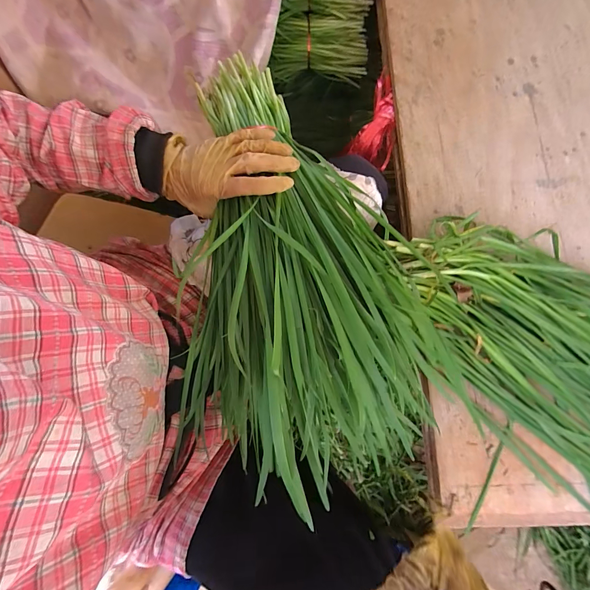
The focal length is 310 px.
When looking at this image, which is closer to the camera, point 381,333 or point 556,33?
point 381,333

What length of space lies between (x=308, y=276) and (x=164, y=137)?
24.0 cm

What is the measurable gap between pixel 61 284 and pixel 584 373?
542 millimetres

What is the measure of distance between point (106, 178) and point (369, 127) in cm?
38.1

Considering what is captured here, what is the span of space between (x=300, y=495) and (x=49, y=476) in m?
0.18

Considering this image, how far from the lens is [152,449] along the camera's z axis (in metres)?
0.30

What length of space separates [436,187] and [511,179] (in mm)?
103

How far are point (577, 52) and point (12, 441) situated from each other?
81.1 cm

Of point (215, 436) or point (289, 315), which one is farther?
point (215, 436)

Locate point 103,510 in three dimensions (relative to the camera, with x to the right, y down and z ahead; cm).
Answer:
(-14.9, 16.7, 24.1)

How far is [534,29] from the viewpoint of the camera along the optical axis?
1.623 ft

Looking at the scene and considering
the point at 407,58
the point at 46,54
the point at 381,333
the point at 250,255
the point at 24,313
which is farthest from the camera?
the point at 46,54

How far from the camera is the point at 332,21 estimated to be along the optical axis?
58.7cm

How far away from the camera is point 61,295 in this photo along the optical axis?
0.24 metres

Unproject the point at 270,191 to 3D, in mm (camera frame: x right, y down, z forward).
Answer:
(-25, -107, 322)

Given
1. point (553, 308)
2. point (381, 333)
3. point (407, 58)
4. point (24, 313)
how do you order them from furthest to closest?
1. point (407, 58)
2. point (553, 308)
3. point (381, 333)
4. point (24, 313)

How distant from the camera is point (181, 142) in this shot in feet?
1.20

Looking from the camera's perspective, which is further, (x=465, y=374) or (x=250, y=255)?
(x=465, y=374)

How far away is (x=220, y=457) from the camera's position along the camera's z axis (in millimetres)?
403

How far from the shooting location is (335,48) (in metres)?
0.61

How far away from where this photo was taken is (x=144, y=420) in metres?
0.27

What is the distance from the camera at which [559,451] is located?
357 millimetres

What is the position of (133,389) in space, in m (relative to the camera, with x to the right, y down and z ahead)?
(-0.136, 0.080, 0.261)
